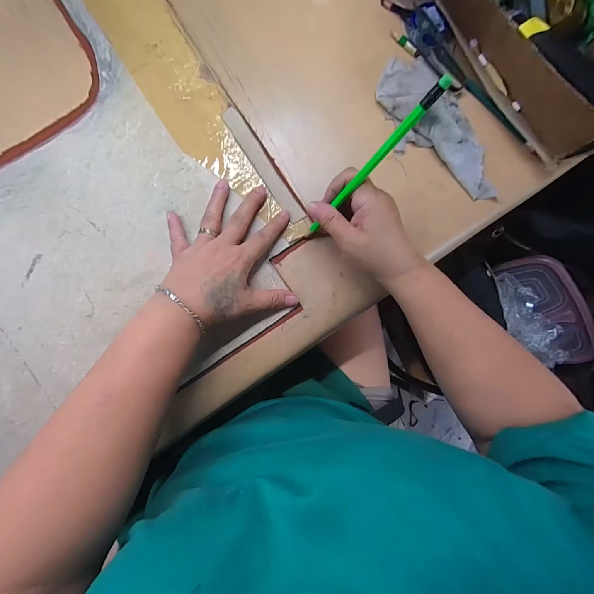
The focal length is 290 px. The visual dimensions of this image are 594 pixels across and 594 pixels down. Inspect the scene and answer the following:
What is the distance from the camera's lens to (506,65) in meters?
0.313

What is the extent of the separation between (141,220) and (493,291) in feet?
1.497

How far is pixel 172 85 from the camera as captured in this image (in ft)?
0.966

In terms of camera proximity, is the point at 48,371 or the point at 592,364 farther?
the point at 592,364

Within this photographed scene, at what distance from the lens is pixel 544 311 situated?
17.74 inches

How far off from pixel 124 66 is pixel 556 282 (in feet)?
1.973

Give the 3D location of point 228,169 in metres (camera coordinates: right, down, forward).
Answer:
(-0.072, -0.132, 0.301)

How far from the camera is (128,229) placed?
0.289m

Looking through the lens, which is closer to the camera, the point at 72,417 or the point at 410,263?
the point at 72,417

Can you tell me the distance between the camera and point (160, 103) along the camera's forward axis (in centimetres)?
29.4

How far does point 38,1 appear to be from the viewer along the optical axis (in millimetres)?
288

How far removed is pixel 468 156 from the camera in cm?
31.6

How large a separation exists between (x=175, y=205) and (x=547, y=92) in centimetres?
38.8

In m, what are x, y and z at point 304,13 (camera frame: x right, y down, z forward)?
(0.007, -0.308, 0.320)

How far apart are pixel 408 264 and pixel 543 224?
11.92 inches

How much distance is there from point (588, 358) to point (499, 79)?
16.03 inches

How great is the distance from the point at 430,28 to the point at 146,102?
0.304 meters

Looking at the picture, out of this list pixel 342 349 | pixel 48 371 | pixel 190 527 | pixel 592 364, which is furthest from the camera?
pixel 592 364

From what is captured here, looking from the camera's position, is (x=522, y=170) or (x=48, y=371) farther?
(x=522, y=170)

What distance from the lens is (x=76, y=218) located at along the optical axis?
283 mm

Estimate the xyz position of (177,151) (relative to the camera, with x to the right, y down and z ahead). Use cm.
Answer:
(-12.2, -14.8, 29.4)

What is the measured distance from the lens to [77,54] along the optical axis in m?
0.289

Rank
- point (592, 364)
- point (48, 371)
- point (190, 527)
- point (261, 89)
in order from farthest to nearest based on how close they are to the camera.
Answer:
point (592, 364), point (261, 89), point (48, 371), point (190, 527)
